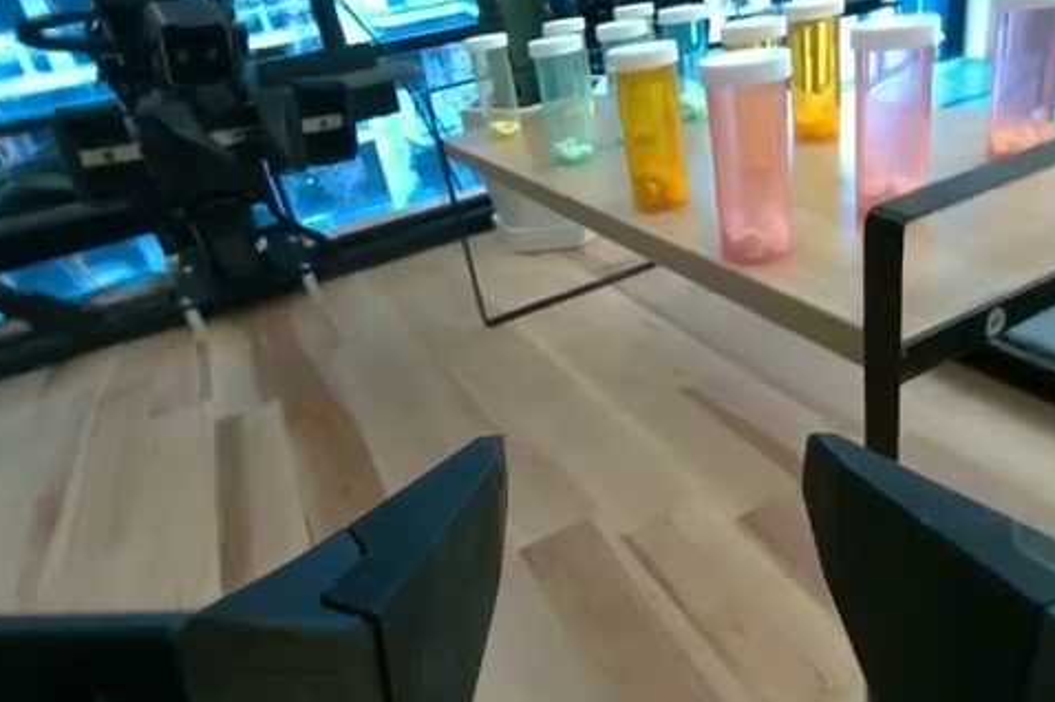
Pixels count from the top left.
Measuring x from the photo's centre, increasing to the right, is the white cap at (740, 67)'s horizontal error positive or negative?
A) negative
B) positive
B)
Sweeping your eyes across from the right edge, would the white cap at (740, 67) be seen before or after the midpoint?
A) after
B) before
B)
